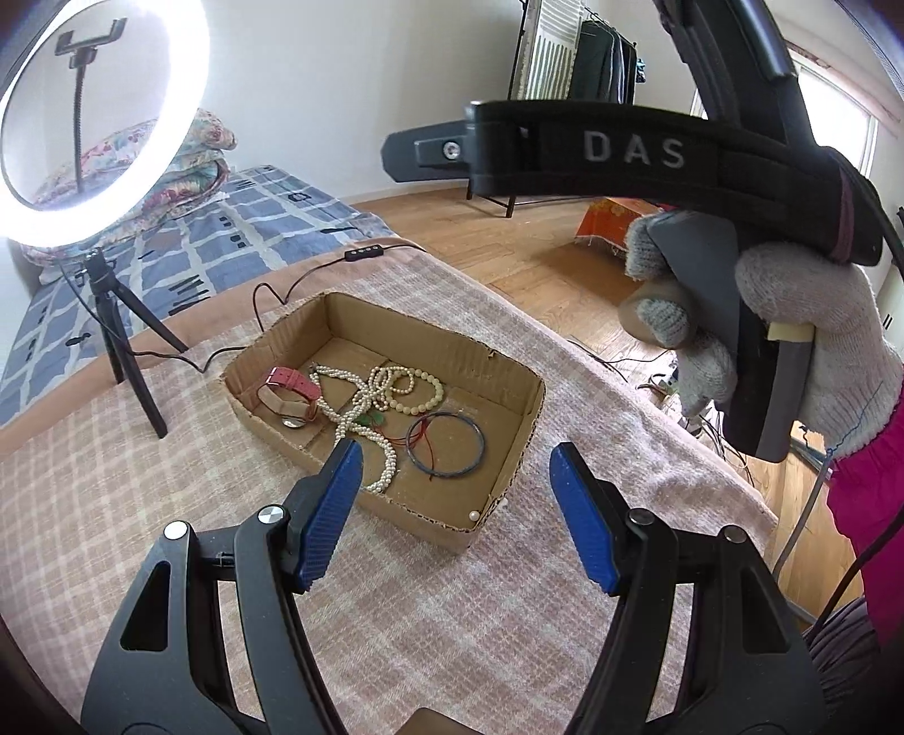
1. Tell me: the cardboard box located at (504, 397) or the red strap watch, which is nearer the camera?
The red strap watch
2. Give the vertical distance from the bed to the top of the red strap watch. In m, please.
~0.061 metres
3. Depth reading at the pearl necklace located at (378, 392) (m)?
~0.332 metres
